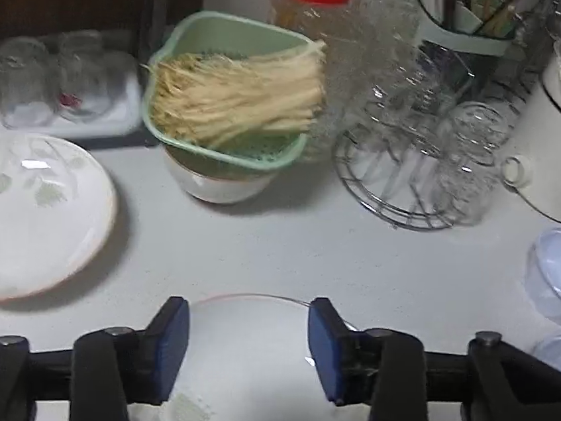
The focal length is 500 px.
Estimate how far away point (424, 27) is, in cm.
54.2
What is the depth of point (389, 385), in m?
0.080
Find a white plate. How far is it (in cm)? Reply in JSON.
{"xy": [16, 212], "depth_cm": 40.9}
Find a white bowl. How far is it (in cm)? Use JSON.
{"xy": [215, 182], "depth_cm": 39.9}
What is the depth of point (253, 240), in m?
0.443
